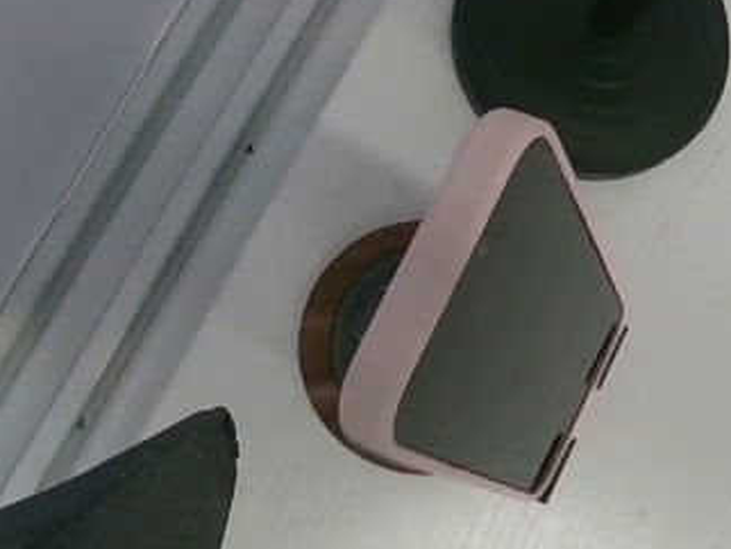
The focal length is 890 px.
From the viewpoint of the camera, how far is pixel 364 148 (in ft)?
1.127

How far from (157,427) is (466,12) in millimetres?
189

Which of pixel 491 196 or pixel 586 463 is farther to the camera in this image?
pixel 586 463

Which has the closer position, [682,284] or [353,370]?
[353,370]

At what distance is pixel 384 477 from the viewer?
0.326 metres

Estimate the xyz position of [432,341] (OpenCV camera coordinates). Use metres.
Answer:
(0.012, 0.012, 0.162)

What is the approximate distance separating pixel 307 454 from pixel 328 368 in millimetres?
33

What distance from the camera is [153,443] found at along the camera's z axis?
131 millimetres

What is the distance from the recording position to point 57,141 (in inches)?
13.55

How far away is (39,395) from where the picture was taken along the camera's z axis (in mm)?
334

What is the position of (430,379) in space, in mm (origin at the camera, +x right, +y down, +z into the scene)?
(12, 20, 167)

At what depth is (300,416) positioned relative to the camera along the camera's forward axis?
328mm

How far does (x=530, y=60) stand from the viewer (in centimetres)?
33.5

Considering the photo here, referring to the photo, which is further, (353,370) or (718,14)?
(718,14)

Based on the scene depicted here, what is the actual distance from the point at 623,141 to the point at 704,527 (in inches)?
6.06

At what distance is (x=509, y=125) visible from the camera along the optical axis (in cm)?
16.4

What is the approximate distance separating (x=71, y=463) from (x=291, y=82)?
16.1 cm
